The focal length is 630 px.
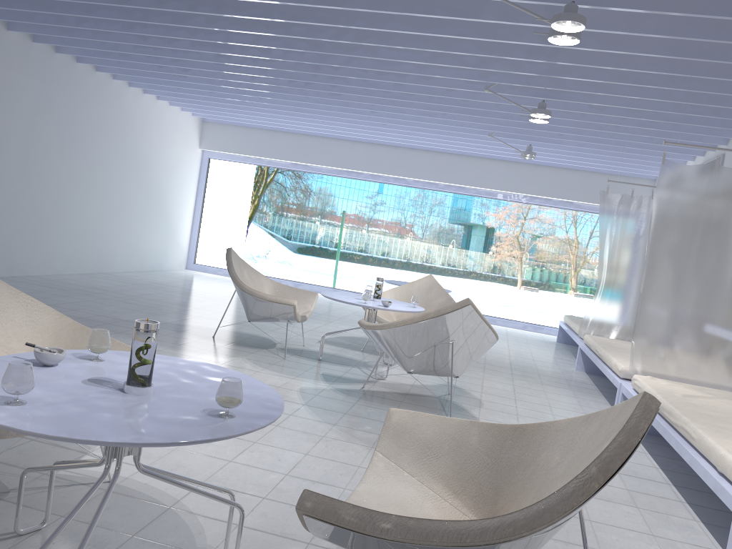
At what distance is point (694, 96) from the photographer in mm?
4968

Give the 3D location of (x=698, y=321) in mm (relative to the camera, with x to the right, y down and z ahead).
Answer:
(2237, 315, 4262)

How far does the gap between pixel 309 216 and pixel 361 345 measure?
6.23 m

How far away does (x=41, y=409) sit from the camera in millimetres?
1400

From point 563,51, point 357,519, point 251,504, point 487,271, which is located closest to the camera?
point 357,519

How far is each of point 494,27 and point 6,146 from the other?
503 cm

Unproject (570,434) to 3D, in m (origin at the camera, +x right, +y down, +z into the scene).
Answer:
(0.57, 0.45, 1.77)

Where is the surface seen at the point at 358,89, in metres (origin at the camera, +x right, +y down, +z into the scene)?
(-0.08, -1.92, 6.57)

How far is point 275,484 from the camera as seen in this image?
2.51 m

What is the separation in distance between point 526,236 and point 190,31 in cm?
724

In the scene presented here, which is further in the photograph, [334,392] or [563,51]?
[563,51]

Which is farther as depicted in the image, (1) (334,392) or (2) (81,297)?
(2) (81,297)

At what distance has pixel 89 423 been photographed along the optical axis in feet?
4.47

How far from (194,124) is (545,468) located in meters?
9.41

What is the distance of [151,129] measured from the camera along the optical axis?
8.94 metres

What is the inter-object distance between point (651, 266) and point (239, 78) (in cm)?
463

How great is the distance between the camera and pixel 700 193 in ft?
14.0

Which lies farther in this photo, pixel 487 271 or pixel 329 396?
pixel 487 271

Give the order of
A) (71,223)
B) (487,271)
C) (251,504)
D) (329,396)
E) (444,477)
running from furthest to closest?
(487,271)
(71,223)
(329,396)
(251,504)
(444,477)

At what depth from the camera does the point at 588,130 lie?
267 inches

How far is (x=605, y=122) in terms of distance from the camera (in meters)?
6.10

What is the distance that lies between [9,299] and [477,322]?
8.15 ft

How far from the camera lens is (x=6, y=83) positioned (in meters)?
6.30
